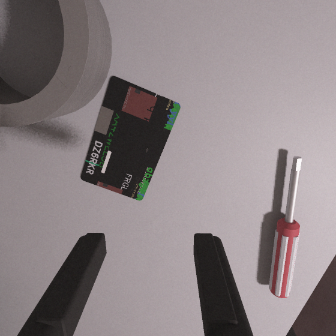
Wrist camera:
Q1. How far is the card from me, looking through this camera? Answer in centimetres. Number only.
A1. 18

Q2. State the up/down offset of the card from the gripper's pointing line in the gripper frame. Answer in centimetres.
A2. up 3

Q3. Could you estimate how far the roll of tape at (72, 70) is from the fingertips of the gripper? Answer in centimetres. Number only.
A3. 9

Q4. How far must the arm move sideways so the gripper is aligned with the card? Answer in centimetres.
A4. left 2

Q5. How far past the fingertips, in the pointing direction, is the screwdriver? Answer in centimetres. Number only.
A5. 7

